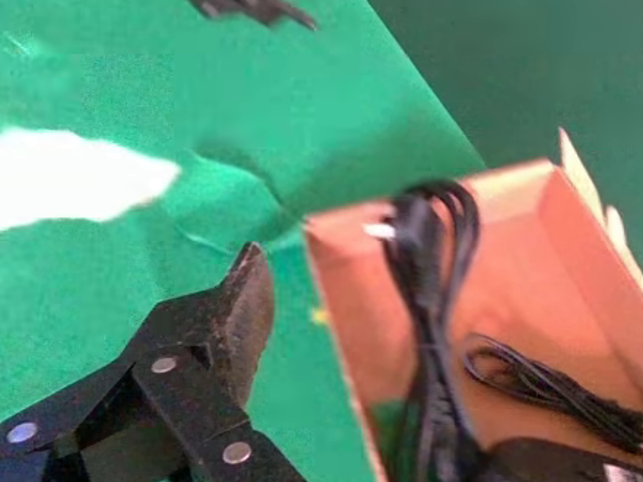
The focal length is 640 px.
The camera is separated from the box wall near (596, 263) by 41cm.
The point at (627, 161) is at a depth of 144cm.
The range from the camera to the black mouse near (560, 481) is 31cm.
From the look of it, the point at (10, 354) is 40cm from the camera.
From the viewpoint of this photo, the point at (417, 89) is 55cm away.
